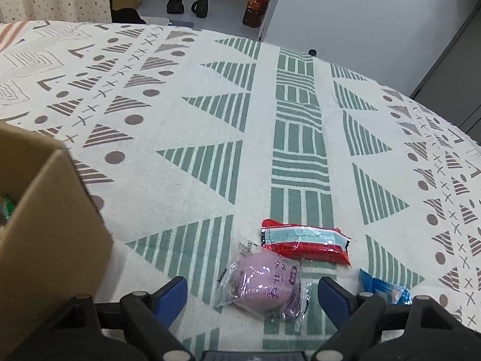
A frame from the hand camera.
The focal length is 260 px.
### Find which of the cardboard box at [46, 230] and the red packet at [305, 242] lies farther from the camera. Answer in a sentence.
In terms of distance to the camera, between the cardboard box at [46, 230] and the red packet at [305, 242] the larger belongs to the red packet.

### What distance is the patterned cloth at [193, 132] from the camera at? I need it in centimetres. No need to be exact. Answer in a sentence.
The patterned cloth at [193, 132] lies at roughly 23 cm from the camera.

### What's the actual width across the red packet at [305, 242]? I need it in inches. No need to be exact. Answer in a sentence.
The physical width of the red packet at [305, 242] comes out to 1 in.

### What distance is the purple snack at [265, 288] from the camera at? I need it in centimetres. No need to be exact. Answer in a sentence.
From where the picture was taken, the purple snack at [265, 288] is about 15 cm away.

